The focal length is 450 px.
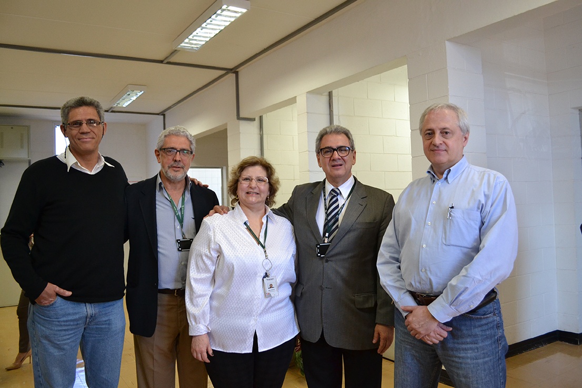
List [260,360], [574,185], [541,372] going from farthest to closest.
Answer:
1. [574,185]
2. [541,372]
3. [260,360]

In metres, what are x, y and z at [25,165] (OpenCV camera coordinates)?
(-5.02, -0.55, 8.58)

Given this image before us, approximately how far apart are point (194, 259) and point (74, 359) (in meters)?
0.79

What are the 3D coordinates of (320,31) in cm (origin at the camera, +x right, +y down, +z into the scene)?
(30, -166, 465)

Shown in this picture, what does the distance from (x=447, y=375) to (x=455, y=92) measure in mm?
2173

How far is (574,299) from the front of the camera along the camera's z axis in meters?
4.35

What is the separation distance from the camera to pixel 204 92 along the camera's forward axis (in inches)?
286

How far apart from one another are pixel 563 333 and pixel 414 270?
3501 mm

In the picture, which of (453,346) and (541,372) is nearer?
(453,346)

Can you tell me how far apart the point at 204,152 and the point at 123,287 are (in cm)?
701

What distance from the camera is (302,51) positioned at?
4949mm

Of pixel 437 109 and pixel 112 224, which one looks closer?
pixel 437 109

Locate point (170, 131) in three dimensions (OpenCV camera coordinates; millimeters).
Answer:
(-643, -333, 2412)

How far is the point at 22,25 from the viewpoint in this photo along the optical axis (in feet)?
14.7

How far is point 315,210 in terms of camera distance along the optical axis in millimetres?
2312

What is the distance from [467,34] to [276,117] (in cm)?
375

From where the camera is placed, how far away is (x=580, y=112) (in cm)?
441

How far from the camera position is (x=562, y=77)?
4422 mm

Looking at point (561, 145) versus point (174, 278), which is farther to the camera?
point (561, 145)

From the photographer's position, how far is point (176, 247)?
2.37m

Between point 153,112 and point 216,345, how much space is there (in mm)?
7613

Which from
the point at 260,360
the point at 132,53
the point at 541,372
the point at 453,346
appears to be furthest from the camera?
the point at 132,53

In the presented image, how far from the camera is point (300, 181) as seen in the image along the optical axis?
5.06m
